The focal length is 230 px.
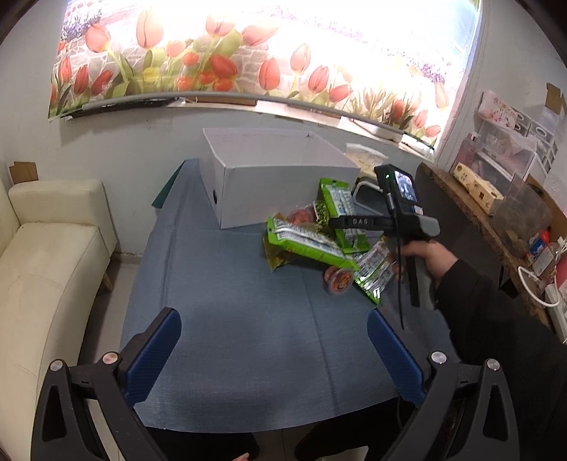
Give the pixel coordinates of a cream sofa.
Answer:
[40, 269]

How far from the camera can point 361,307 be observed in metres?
0.33

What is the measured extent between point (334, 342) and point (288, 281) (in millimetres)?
113

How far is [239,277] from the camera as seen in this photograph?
322 mm

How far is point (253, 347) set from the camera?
0.25 metres

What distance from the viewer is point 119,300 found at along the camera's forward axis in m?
0.78

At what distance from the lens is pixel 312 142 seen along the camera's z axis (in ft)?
1.86

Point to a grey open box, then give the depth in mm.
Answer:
(280, 173), 362 mm

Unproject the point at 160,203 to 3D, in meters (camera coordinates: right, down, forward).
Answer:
(-0.411, -0.096, 0.680)

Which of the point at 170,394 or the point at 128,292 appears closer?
the point at 170,394

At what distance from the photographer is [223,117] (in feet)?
1.98

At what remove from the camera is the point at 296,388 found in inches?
8.53

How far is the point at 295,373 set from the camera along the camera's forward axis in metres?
0.23

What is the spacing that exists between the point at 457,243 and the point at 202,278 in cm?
150.7

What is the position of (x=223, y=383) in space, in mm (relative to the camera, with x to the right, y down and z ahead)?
(-66, 169, 204)

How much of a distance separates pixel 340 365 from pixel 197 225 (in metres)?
0.32

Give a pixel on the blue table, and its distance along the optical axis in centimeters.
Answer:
(243, 320), 27.1 centimeters

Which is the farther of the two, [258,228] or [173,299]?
[258,228]

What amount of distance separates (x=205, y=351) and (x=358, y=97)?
30.27 inches

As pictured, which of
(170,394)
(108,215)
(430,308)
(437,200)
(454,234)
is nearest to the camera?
(170,394)
